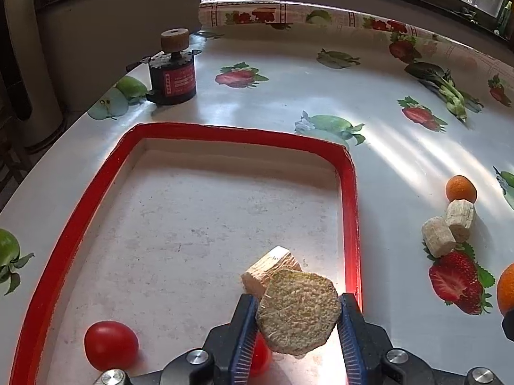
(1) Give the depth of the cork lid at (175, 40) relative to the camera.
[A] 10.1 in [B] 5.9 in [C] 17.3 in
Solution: A
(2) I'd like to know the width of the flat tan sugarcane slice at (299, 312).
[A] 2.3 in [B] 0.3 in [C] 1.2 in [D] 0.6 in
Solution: C
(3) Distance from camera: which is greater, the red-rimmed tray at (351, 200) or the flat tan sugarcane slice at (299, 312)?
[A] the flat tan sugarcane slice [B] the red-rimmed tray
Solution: B
